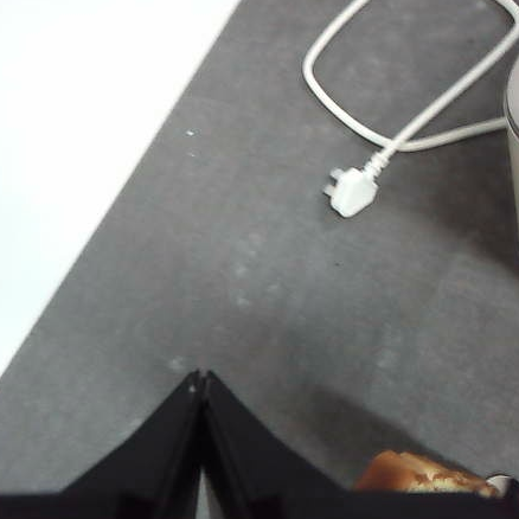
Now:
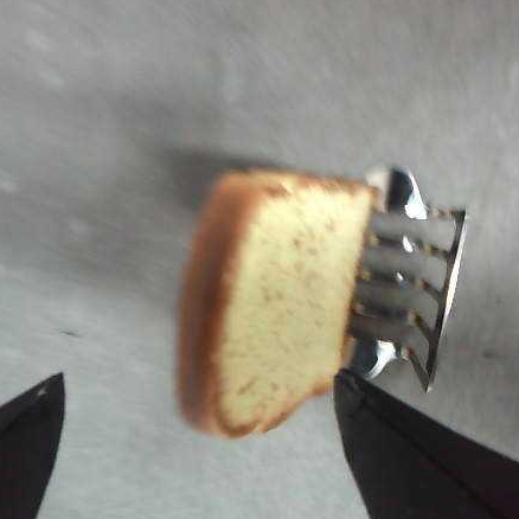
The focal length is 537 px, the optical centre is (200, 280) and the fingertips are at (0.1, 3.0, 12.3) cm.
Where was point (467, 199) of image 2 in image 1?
out of view
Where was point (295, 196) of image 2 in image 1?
[433, 484]
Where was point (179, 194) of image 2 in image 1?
[315, 426]
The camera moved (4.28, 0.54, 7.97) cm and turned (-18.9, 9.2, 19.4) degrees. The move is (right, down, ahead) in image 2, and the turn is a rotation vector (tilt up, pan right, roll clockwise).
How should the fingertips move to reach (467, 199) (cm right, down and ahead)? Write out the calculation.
Same point in image 1: out of view, so can't triangulate
Estimated depth ≈ 27.8 cm
Right of the camera ≈ 13.7 cm
Down from the camera ≈ -4.1 cm
From the fingertips = (right, down, depth) - fingertips = (13.7, -4.1, 27.8) - (0.1, 3.0, 12.3) = (13.6, -7.1, 15.5) cm
If I closed now, would that point be between the fingertips? no
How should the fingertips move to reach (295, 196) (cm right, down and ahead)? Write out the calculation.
Same point in image 1: (433, 484)
Lens distortion: small
With the camera's turn undone = (433, 484) rotated by (18.9, -9.2, -19.4) degrees = (350, 230)
Disparity in x = 350 - 295 = 55 px
Pixels from centre = 350 - 200 = 150 px
Depth = (focal length · move right - pixels from centre · move ahead) / disparity = (537 · 4.28 - 150 · 7.97) / 55 = (2298.36 - 1195.5) / 55 = 1102.86 / 55 = 20.1 cm
Right of the camera = (x - centre x) · depth / focal length = (295 - 200) · 20.1 / 537 = 3.6 cm
Down from the camera = (y - centre y) · depth / focal length = (196 - 280) · 20.1 / 537 = -3.1 cm
From the fingertips = (right, down, depth) - fingertips = (3.6, -3.1, 20.1) - (0.1, 3.0, 12.3) = (3.5, -6.1, 7.8) cm
If I closed now, would that point be between the fingertips? no
